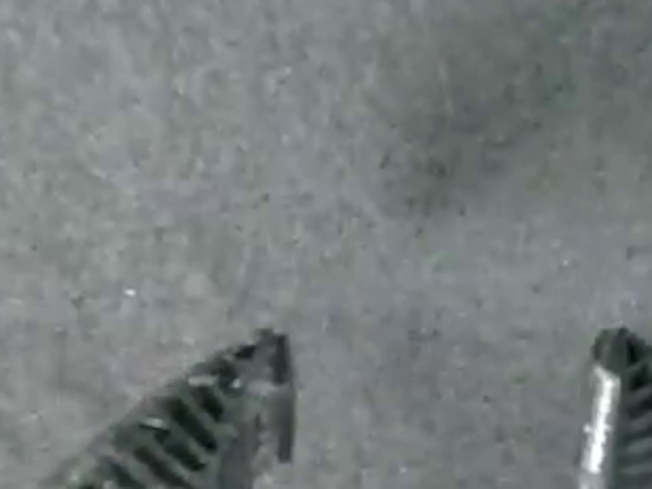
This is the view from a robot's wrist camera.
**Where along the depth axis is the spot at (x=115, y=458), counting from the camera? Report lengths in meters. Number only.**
0.11

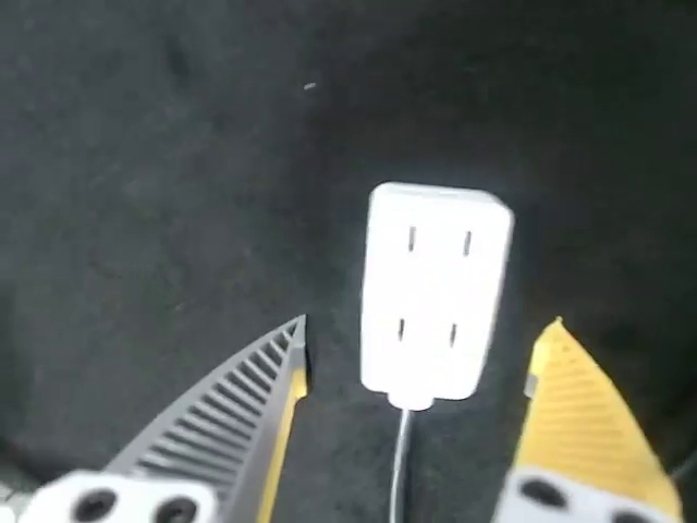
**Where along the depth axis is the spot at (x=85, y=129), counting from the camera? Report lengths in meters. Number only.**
0.14

